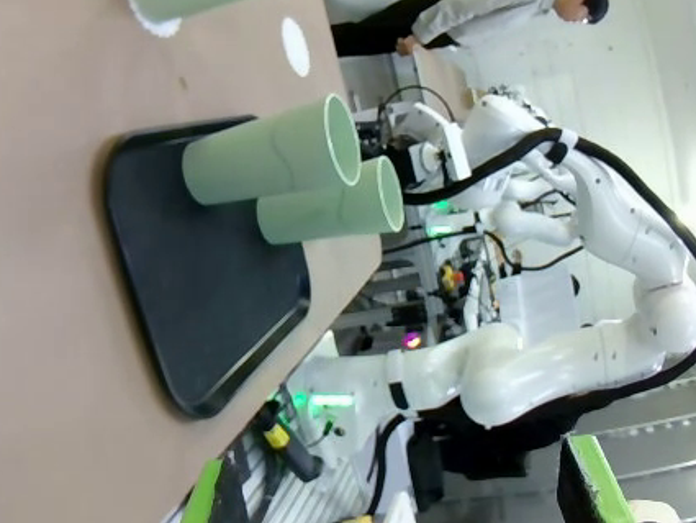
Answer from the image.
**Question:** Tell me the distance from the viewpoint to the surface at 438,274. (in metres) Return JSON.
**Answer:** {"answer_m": 2.405}

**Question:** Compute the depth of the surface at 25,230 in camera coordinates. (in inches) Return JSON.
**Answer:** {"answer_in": 14.7}

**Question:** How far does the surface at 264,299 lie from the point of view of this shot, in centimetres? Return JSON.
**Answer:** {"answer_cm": 68.6}

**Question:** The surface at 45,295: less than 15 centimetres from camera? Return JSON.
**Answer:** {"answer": false}

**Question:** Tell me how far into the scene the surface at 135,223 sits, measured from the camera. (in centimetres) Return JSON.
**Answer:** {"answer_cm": 48.9}

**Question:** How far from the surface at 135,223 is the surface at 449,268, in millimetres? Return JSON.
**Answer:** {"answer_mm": 2126}

